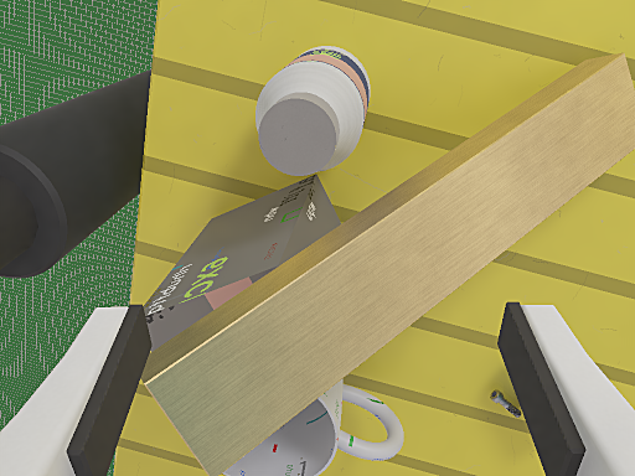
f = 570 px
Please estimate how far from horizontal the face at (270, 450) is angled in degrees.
88 degrees

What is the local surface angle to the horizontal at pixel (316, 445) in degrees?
88 degrees

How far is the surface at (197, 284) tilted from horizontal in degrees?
90 degrees

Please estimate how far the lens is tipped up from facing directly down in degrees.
26 degrees

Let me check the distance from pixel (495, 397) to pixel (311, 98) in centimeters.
24.3 centimetres

